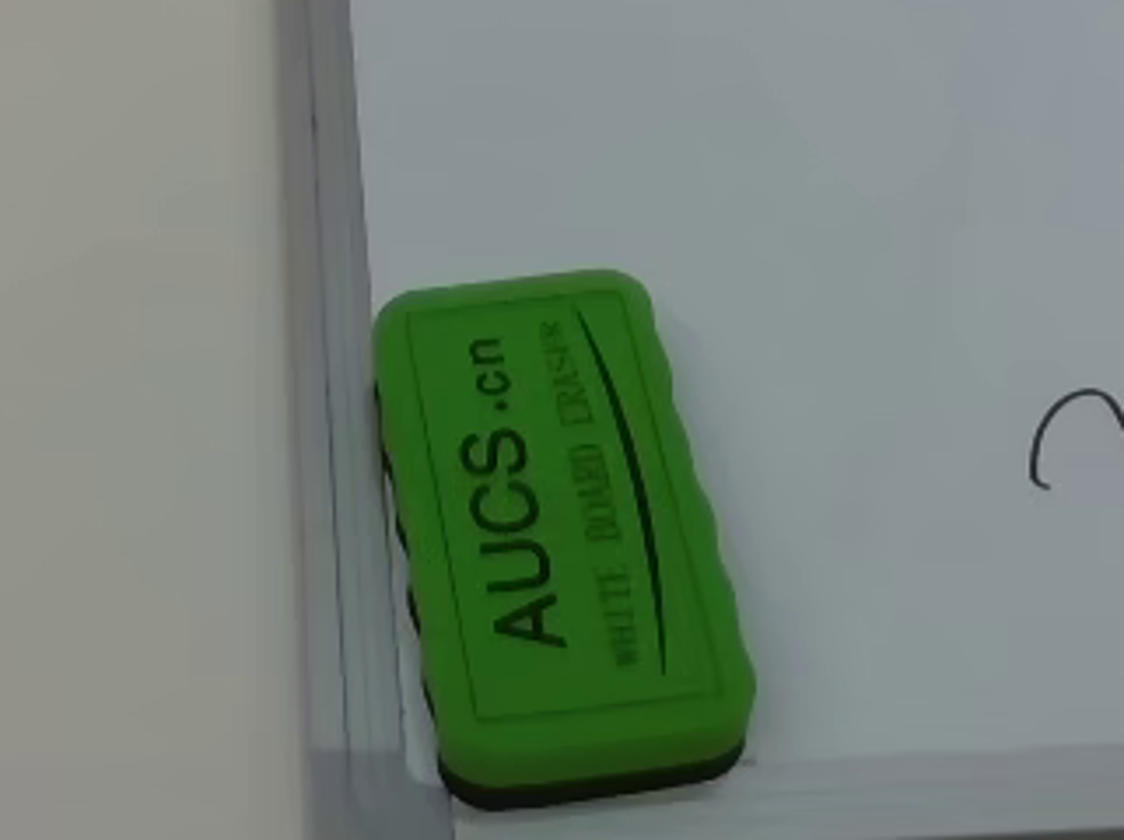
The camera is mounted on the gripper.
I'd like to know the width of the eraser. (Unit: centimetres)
6

